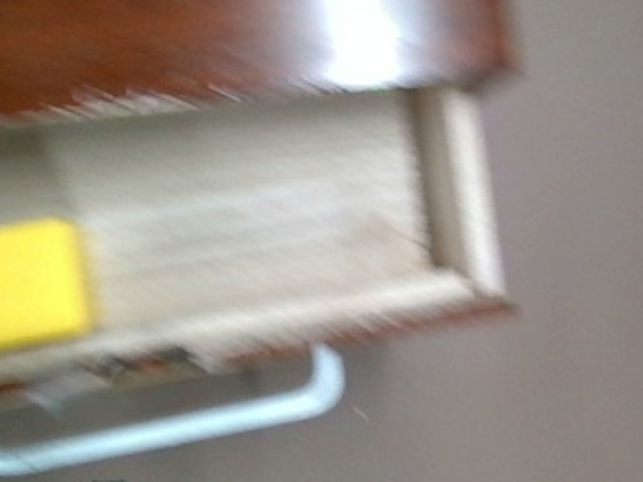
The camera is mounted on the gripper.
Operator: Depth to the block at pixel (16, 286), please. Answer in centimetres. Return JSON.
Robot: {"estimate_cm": 33.8}
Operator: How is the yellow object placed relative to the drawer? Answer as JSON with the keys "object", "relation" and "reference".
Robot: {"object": "yellow object", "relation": "in", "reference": "drawer"}
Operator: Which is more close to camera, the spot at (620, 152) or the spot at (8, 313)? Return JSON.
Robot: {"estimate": "spot at (8, 313)"}
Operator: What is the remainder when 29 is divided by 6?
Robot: The remainder is 5, because 6 times 4 is 24 and 29 minus 24 is 5.
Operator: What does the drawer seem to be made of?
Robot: Wood
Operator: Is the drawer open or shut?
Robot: Open
